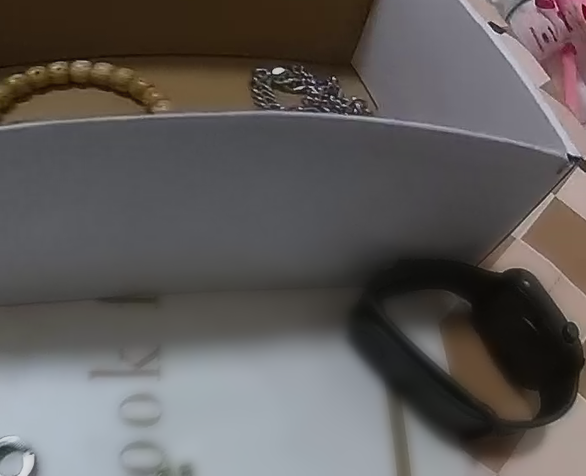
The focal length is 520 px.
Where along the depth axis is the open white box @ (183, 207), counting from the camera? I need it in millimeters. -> 114mm.
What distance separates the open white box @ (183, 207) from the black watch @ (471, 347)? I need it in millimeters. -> 110mm.
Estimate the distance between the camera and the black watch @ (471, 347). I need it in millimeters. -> 169mm.
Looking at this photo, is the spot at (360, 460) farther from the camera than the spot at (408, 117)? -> No.
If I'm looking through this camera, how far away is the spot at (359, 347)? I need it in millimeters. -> 153mm.
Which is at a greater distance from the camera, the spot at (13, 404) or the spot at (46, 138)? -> The spot at (13, 404).
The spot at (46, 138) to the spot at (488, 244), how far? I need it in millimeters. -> 130mm.
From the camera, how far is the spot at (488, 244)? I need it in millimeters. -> 158mm.
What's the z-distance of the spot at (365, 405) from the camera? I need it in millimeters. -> 145mm.
